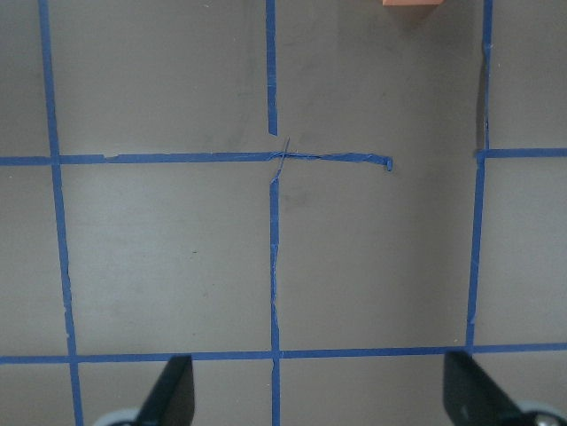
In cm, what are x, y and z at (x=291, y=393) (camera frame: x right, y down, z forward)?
(0.9, 22.2, 51.1)

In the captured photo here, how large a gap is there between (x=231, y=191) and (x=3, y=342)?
331 millimetres

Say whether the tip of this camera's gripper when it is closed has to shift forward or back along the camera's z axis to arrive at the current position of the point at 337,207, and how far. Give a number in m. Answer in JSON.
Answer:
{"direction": "forward", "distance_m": 0.316}

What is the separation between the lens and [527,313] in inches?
19.81

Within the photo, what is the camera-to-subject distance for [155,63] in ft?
1.466

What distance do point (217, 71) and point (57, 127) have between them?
188 mm

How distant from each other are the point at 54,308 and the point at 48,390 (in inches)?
4.24

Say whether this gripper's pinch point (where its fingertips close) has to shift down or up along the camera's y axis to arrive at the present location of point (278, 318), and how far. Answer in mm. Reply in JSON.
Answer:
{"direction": "down", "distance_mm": 67}

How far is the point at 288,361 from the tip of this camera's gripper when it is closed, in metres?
0.365

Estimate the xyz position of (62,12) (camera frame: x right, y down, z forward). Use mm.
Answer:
(-237, -215, 436)

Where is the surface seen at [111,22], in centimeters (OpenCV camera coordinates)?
(-18.6, -20.5, 43.9)

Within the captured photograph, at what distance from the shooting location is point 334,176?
47.1 centimetres

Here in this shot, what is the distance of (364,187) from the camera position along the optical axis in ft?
1.555

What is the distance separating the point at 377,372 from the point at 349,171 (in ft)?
0.823

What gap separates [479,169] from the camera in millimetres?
474

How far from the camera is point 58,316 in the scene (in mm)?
488

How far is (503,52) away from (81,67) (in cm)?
46.4

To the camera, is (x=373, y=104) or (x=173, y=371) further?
(x=373, y=104)

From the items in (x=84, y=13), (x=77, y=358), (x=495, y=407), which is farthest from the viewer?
(x=77, y=358)

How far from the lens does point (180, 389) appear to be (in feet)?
0.420

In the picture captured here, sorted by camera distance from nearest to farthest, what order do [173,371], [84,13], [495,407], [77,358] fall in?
[495,407]
[173,371]
[84,13]
[77,358]

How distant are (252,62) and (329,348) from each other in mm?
346

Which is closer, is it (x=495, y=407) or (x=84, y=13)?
(x=495, y=407)

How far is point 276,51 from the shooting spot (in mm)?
448

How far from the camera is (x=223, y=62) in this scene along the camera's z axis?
44.9cm

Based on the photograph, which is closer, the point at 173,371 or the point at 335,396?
the point at 173,371

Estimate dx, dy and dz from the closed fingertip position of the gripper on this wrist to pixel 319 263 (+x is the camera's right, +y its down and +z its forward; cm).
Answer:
(2.9, 0.0, 32.6)
